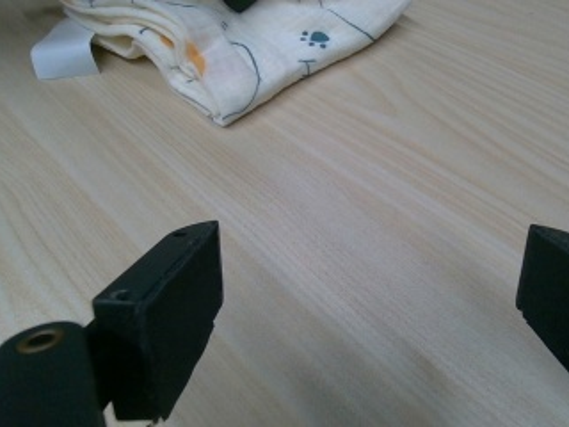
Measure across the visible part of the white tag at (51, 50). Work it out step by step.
True size ≈ 2.8 cm
Opposite edges: (30, 53), (90, 45)
Size in the image = √((90 − 30)² + (53 − 45)²) = 61 px
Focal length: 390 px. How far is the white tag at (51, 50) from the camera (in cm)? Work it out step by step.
Depth = focal length × true size / size in the image = 390 × 2.8 / 61 = 17.9 cm
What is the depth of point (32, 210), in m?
0.152
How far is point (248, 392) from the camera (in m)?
0.120
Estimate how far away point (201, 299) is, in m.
0.084
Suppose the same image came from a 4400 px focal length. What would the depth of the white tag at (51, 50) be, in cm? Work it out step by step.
Depth = focal length × true size / size in the image = 4400 × 2.8 / 61 = 202.0 cm
